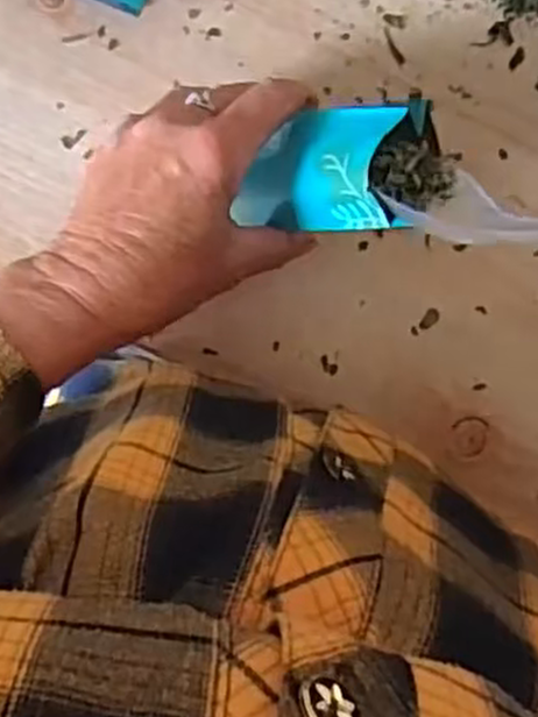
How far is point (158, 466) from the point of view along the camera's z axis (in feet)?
0.99

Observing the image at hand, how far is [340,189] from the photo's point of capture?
33.8 centimetres

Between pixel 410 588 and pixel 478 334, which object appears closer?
pixel 410 588

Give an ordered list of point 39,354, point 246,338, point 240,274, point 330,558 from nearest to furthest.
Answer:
point 330,558 → point 39,354 → point 240,274 → point 246,338

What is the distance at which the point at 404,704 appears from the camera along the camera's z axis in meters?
0.19

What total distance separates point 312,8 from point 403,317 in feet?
0.53

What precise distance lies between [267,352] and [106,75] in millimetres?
158

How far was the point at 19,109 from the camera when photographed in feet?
1.42

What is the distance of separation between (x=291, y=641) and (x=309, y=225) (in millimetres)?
207

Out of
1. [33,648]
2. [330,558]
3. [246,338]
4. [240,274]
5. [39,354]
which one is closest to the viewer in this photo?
[33,648]

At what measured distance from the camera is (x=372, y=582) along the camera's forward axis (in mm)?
257

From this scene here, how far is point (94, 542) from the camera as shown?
0.26 m

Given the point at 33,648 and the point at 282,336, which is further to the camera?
the point at 282,336

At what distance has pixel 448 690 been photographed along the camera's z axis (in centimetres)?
20.3

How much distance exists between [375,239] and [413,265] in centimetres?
2.4

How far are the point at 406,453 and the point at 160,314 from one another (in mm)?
116

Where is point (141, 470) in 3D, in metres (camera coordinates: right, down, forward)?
(-0.041, 0.036, 0.294)

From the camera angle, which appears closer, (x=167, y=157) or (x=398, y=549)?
(x=398, y=549)

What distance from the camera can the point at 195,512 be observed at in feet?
0.88

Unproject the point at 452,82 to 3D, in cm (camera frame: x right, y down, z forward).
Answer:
(9.2, -13.9, 44.9)

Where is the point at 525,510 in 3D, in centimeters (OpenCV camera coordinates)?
(12.5, 7.4, 44.4)

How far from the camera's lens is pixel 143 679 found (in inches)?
7.21

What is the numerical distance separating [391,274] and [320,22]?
131 millimetres
